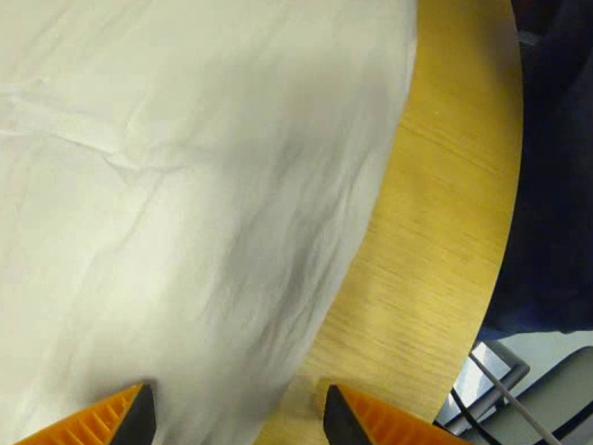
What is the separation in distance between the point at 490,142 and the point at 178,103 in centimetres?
17.3

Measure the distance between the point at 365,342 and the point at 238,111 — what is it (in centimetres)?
13.8

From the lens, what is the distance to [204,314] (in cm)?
14.7

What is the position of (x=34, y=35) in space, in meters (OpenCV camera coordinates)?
(-0.184, -0.165, 0.185)

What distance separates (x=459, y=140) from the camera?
0.18m

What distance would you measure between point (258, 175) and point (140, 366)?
0.11m

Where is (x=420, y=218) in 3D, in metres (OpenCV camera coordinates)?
(0.059, -0.003, 0.168)

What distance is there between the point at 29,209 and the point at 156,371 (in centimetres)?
11.3

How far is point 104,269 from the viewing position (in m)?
0.15

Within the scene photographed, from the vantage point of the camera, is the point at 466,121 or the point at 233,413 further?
the point at 466,121

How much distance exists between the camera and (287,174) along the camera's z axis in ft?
0.55

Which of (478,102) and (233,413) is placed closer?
(233,413)

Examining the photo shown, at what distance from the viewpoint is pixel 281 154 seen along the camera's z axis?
169 millimetres

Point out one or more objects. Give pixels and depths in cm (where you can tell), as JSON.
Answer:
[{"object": "chair", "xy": [560, 398]}, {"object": "wooden table", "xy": [435, 204], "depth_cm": 17.0}]

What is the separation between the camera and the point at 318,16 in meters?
0.20

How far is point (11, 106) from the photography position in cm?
16.6

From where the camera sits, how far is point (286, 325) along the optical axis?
150mm
